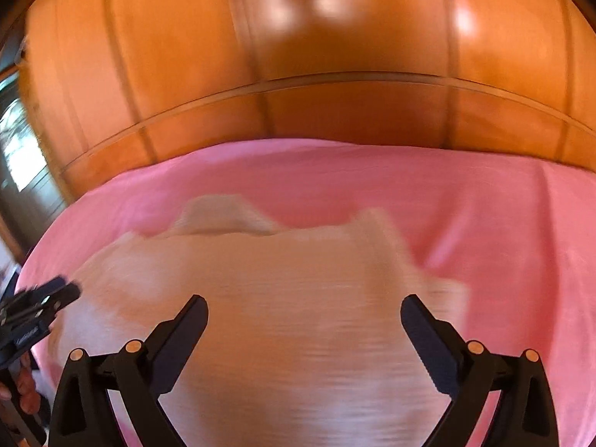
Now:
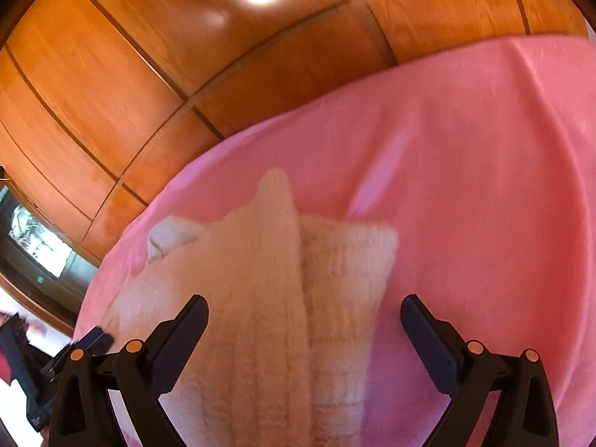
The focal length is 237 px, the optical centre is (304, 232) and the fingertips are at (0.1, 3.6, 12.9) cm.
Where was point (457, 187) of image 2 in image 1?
[491, 270]
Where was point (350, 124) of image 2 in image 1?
[418, 188]
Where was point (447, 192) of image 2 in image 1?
[485, 272]
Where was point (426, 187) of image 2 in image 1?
[473, 263]
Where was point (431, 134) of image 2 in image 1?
[480, 225]
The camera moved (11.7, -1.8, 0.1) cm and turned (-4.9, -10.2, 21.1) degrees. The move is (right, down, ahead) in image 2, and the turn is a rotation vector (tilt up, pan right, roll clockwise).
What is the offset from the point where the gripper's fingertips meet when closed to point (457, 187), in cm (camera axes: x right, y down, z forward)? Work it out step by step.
In image 1: (491, 270)
Lens distortion: too large to triangulate
Depth ≈ 16.2 cm
Right of the camera ≈ 12.5 cm
Down from the camera ≈ -3.7 cm
From the fingertips = (right, down, depth) - fingertips = (12.5, -3.7, 16.2) - (0.1, 3.6, 12.9) = (12.4, -7.3, 3.3) cm
Between the fingers? no
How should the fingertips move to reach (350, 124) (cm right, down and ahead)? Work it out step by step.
In image 1: (418, 188)
Lens distortion: too large to triangulate
Depth ≈ 26.5 cm
Right of the camera ≈ 5.6 cm
Down from the camera ≈ -13.2 cm
From the fingertips = (right, down, depth) - fingertips = (5.6, -13.2, 26.5) - (0.1, 3.6, 12.9) = (5.5, -16.8, 13.6) cm
Between the fingers? no
